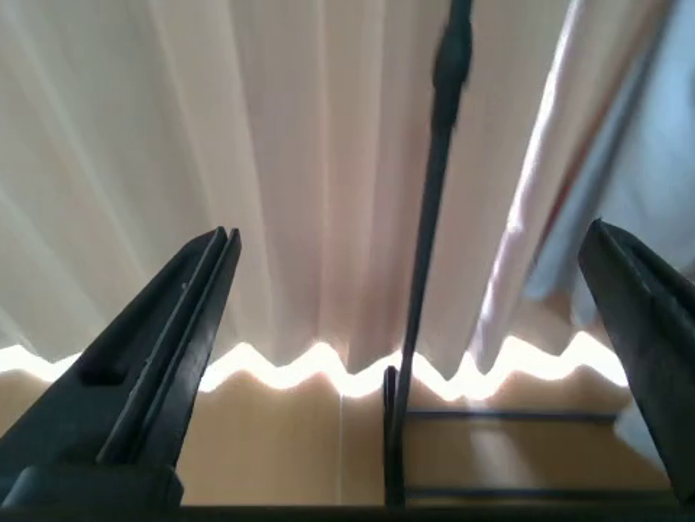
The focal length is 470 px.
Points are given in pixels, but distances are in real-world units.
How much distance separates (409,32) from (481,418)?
828 mm

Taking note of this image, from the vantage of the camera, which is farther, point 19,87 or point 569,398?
point 569,398

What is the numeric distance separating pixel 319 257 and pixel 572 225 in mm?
426

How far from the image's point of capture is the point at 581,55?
1.666ft

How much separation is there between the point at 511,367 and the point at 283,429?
0.527m

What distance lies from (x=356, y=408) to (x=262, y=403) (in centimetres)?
21.1

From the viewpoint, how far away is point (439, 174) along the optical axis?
455 mm

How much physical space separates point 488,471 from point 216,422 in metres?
0.590

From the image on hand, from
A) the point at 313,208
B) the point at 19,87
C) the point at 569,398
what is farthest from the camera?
the point at 569,398

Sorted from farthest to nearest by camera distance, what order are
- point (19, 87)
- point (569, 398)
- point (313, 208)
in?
point (569, 398) > point (313, 208) > point (19, 87)

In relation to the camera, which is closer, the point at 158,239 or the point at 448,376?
the point at 158,239

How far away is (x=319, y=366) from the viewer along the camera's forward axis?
1.106 metres

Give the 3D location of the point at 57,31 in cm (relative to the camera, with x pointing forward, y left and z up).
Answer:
(52.7, 31.6, 25.1)

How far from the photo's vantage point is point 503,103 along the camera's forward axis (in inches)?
22.88

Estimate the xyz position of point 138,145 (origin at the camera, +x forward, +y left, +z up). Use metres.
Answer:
(0.639, 0.278, 0.153)

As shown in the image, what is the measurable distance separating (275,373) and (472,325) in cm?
47.7

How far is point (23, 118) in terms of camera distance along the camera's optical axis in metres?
0.602

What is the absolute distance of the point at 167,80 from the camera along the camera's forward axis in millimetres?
576

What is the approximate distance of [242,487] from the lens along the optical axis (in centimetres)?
95.5

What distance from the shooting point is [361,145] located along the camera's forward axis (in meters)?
0.621

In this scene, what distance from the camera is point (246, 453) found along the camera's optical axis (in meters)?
0.996

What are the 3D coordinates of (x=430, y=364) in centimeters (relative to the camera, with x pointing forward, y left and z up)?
(105.9, -18.7, -23.4)
